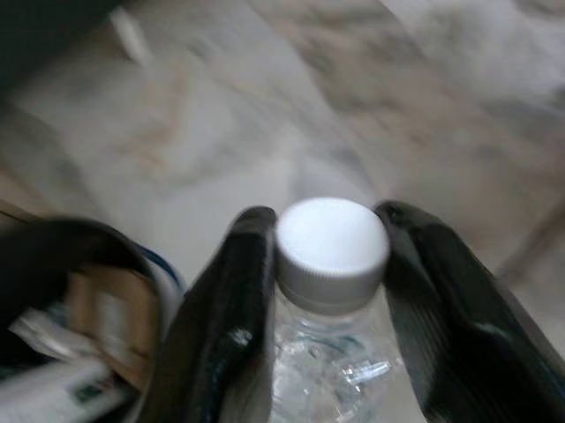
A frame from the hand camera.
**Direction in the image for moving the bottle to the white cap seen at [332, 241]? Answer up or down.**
Up

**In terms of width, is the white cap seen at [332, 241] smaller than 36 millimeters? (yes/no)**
Yes

